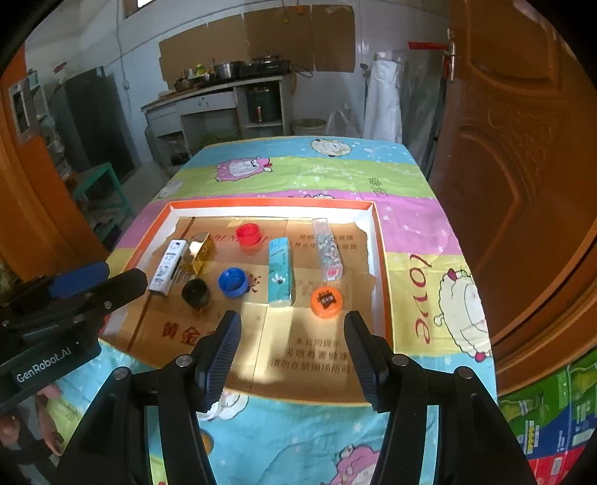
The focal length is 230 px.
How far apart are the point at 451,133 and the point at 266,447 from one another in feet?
3.460

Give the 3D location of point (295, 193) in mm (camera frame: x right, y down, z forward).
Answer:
(1, -96, 349)

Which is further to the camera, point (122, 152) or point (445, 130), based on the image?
point (122, 152)

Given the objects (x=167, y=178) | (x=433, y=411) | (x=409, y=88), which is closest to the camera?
(x=433, y=411)

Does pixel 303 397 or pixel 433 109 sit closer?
pixel 303 397

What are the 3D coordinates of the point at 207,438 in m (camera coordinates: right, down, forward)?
(-0.074, 0.156, 0.139)

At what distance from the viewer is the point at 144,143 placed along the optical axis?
6.716 feet

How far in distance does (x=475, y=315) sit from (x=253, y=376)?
240 millimetres

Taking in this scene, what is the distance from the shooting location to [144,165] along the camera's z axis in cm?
221.4

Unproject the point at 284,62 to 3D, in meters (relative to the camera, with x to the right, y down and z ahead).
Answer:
(-0.065, -1.266, 1.117)

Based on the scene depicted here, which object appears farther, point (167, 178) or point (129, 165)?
point (129, 165)

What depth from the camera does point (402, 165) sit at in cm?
41.3

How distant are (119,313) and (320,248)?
0.830ft

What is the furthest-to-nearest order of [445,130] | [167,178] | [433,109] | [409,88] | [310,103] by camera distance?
[167,178]
[310,103]
[409,88]
[433,109]
[445,130]

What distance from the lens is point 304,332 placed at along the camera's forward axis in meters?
0.201

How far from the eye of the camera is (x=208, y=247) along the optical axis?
26.9 centimetres

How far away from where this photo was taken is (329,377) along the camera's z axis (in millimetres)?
173

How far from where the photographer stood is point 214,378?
74 millimetres

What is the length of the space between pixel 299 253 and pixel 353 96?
75.45 inches

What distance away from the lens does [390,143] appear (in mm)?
496

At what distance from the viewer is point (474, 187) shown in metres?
0.546

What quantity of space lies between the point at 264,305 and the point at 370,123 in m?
1.384

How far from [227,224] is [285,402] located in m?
0.238
